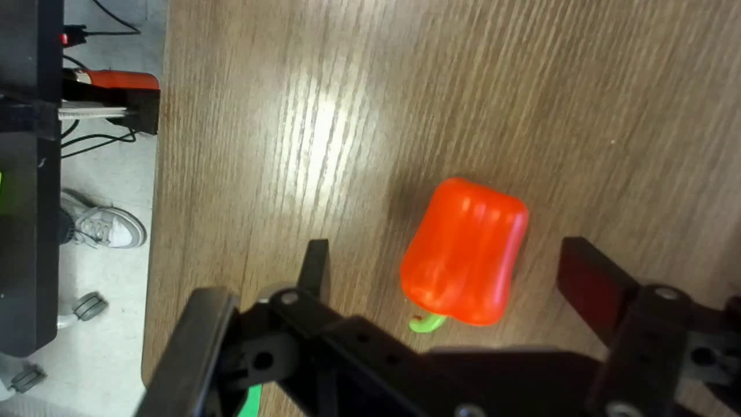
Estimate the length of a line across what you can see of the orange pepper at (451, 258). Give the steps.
True size ≈ 4.3 cm
Edges: (408, 247), (511, 274)
Size in the image = √((511 - 408)² + (274 - 247)²) = 106 px
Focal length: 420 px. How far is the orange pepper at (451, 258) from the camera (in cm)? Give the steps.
Distance = focal length × true size / size in the image = 420 × 4.3 / 106 = 17.0 cm
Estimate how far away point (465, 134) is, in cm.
20.7
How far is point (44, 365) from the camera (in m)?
1.257
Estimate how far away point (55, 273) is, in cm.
26.2
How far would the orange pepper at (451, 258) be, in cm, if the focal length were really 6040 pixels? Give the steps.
Distance = focal length × true size / size in the image = 6040 × 4.3 / 106 = 245.0 cm
